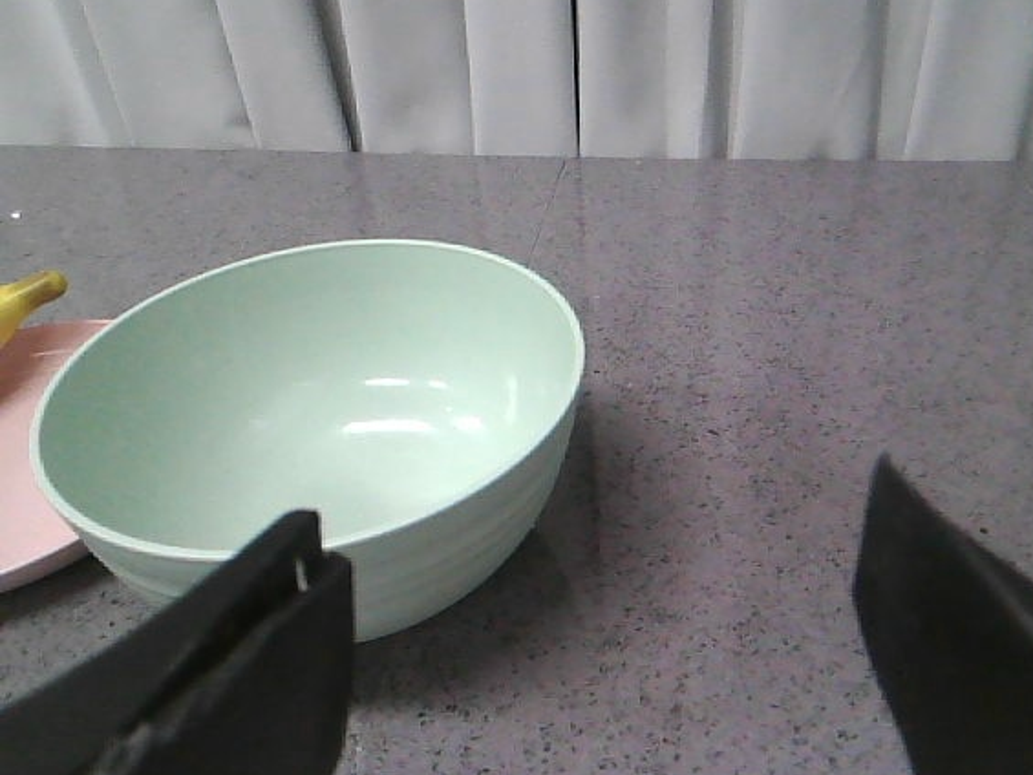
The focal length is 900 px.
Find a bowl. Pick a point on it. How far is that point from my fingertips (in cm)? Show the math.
Where the fingertips would meet: at (602, 567), depth ≈ 11.7 cm
Bowl: at (384, 386), depth ≈ 43.5 cm
Forward = object depth - fingertip depth = 43.5 - 11.7 = 31.8 cm
Right of the fingertips ≈ -9.7 cm
Down from the fingertips ≈ 0.0 cm
Total distance = √(forward² + right² + down²) = √(31.8² + (-9.7)² + 0.0²) = 33.2 cm
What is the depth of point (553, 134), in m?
0.758
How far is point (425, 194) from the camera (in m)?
0.707
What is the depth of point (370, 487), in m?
0.407
